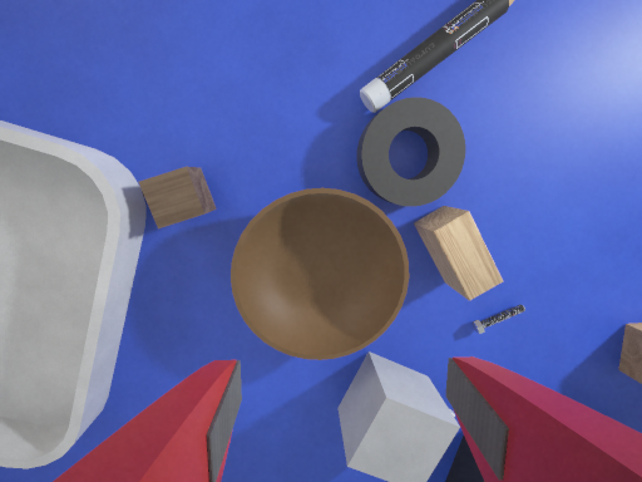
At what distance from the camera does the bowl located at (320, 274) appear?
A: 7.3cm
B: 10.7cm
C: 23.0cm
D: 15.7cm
C
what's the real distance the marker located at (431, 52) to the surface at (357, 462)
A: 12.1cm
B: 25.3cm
B
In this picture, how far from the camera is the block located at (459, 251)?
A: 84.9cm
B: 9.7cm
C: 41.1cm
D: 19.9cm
D
